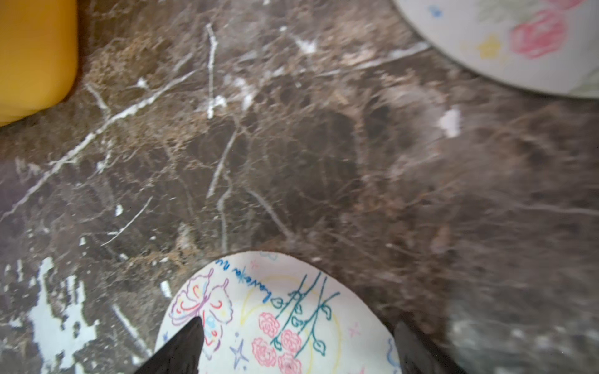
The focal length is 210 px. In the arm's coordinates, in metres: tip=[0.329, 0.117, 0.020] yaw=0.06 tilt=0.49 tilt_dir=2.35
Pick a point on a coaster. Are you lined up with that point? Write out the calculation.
Coaster: at (288, 322)
Going straight down, the gripper lands at: (316, 289)
Gap right in the image ~ -0.015 m
Gap up in the image ~ -0.020 m
Image right, in the arm's axes = (cos(yaw), sin(yaw)) = (cos(0.06), sin(0.06)) = (0.998, 0.060)
Image up, in the arm's axes = (-sin(yaw), cos(yaw)) = (-0.060, 0.998)
Move = gap right * image right + gap up * image up = -0.015 * (0.998, 0.060) + (-0.020) * (-0.060, 0.998) = (-0.014, -0.021) m
Target = tip + move = (0.329, 0.117) + (-0.014, -0.021) = (0.315, 0.096) m
Distance to move = sqrt((-0.014)**2 + (-0.021)**2) = 0.025 m
Lined up (within 0.02 m)? 0.025 >= 0.02, so no
